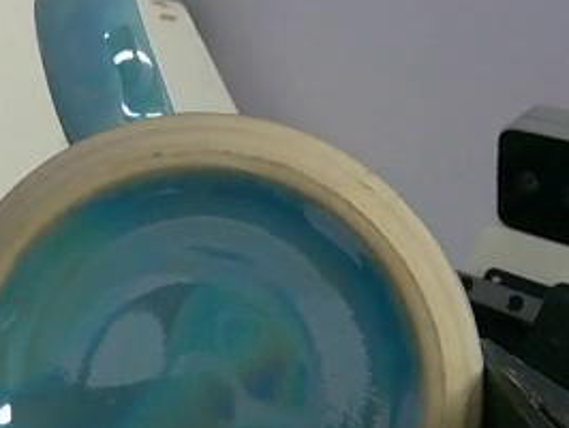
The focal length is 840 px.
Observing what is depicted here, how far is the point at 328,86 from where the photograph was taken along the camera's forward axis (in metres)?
0.950

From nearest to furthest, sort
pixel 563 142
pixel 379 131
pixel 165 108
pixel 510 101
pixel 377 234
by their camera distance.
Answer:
pixel 377 234
pixel 165 108
pixel 563 142
pixel 510 101
pixel 379 131

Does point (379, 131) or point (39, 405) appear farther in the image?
point (379, 131)

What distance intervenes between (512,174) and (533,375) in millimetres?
188

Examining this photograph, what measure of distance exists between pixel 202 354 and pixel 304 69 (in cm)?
86.4

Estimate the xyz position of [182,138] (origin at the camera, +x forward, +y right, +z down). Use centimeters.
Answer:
(11.8, -1.4, -1.1)

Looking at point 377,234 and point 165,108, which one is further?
point 165,108

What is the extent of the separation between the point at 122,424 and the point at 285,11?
0.894 metres

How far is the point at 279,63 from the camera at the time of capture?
0.981 meters

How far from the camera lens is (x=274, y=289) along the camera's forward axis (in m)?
0.121

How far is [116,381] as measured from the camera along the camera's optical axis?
11.9 centimetres

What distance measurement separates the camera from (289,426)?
121mm

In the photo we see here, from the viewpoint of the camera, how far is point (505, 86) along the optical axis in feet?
2.775

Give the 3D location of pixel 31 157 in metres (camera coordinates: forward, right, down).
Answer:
(0.650, -0.199, -0.044)

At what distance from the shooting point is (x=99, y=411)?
118mm

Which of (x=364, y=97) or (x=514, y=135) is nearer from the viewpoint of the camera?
(x=514, y=135)

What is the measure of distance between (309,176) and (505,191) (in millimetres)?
201

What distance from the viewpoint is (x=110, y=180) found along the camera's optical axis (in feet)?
0.382

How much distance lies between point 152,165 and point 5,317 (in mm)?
30

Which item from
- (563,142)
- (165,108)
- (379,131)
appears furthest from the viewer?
(379,131)

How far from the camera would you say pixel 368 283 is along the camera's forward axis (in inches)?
4.70

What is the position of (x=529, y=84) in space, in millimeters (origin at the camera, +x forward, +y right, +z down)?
(834, 239, -126)

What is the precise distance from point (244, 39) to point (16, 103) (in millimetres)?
394
